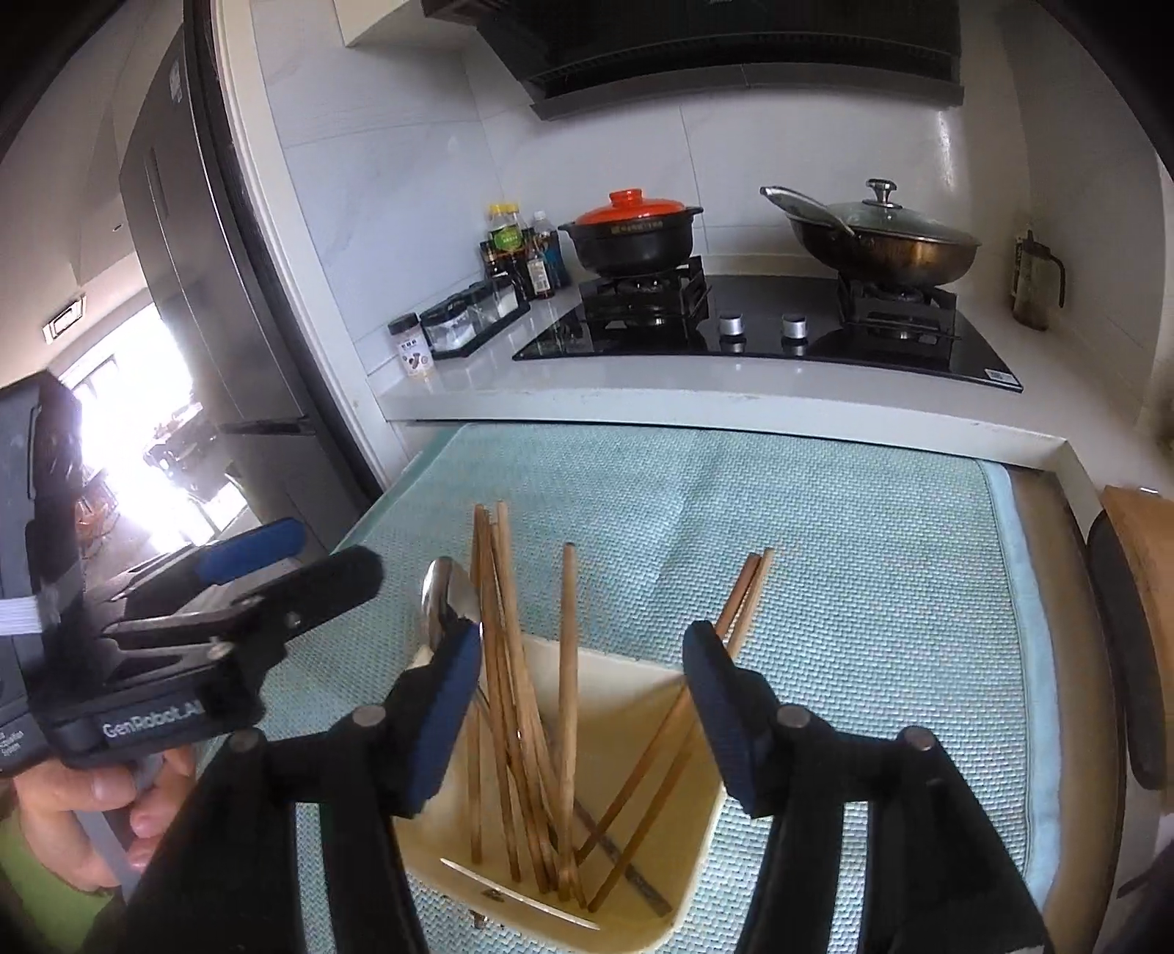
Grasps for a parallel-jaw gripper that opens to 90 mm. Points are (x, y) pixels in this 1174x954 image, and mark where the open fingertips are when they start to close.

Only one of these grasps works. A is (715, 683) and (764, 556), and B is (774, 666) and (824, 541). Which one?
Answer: A

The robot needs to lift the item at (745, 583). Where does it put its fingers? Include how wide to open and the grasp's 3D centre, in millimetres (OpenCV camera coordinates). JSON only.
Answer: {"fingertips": [[712, 602], [779, 627]], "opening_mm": 33, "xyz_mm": [72, 46, 184]}

